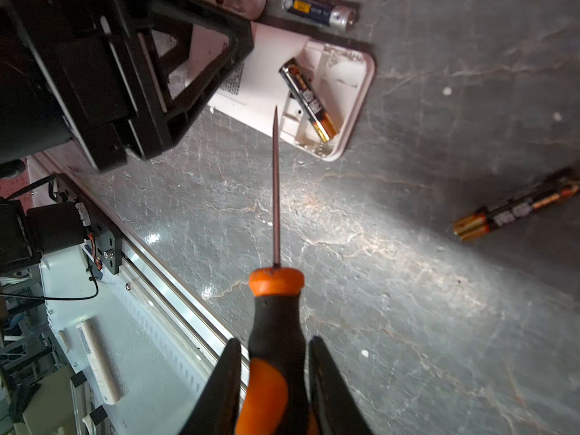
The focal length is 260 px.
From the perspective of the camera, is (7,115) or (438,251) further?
(438,251)

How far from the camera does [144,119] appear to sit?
4.03 inches

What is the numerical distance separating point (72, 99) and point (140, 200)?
0.744ft

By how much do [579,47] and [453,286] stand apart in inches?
3.95

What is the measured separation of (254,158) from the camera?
0.187 meters

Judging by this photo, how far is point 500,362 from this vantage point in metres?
0.137

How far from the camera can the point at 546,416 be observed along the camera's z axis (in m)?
0.133

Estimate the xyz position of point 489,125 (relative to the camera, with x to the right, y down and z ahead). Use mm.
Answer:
(84, -37, 116)

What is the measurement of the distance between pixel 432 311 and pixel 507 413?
0.176 feet

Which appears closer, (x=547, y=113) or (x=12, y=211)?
(x=547, y=113)

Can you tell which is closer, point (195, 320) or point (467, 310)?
point (467, 310)

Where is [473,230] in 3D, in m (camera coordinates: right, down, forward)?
(0.080, 0.005, 0.121)

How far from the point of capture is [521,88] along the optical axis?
0.355 ft

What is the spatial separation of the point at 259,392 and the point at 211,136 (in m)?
0.180

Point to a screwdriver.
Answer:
[275,285]

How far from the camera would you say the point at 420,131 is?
130 mm

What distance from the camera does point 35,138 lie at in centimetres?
9.9

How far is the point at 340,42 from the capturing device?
0.138 meters
